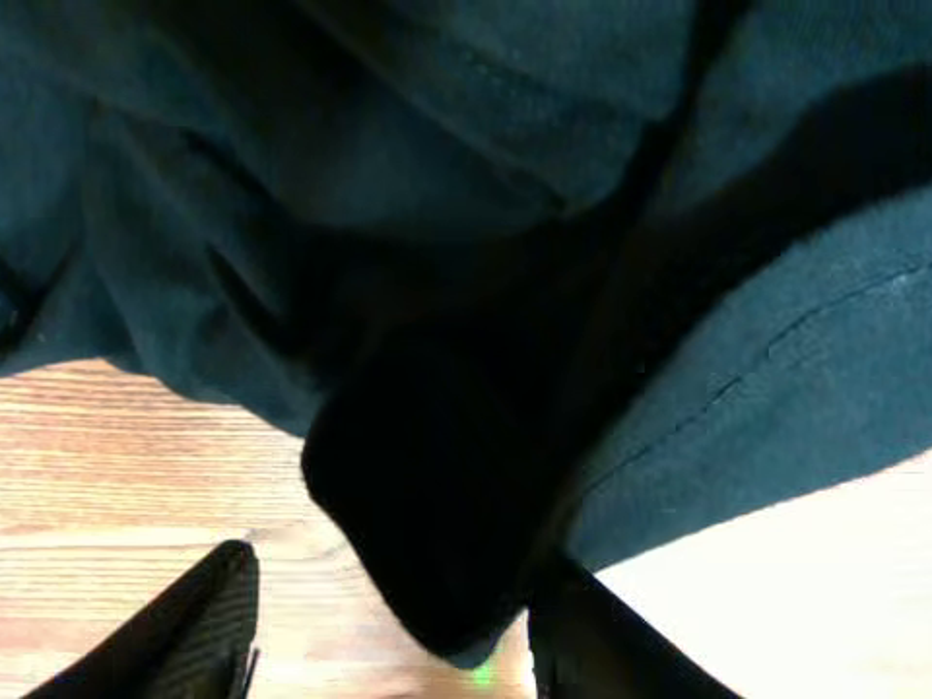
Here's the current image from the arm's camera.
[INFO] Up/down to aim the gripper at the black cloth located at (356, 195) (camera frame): Up
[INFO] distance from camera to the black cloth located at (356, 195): 11.3 centimetres
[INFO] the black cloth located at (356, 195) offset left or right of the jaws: Left 0.7 centimetres
